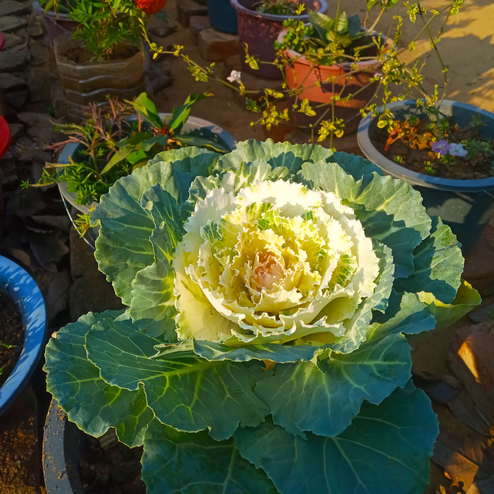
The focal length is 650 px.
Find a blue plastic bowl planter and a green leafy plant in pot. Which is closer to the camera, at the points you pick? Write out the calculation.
Blue plastic bowl planter: pixel (187, 126), depth ~ 116.7 cm
Green leafy plant in pot: pixel (119, 146), depth ~ 105.8 cm
Compare the depths: 105.8 < 116.7
Closer to the camera: green leafy plant in pot
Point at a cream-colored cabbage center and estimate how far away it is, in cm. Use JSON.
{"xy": [270, 265], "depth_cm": 69.5}
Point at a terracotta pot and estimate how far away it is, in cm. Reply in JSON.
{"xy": [325, 89], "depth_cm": 129.7}
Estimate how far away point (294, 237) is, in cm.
70.3
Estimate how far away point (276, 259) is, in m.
0.693
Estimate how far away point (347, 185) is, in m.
0.730
